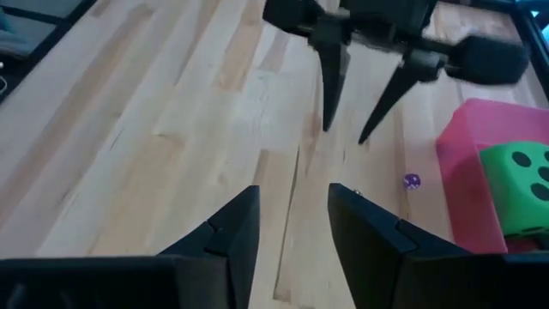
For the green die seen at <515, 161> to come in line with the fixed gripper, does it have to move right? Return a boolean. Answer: false
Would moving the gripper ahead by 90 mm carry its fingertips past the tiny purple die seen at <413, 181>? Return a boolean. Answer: false
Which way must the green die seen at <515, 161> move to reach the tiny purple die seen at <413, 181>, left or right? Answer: left
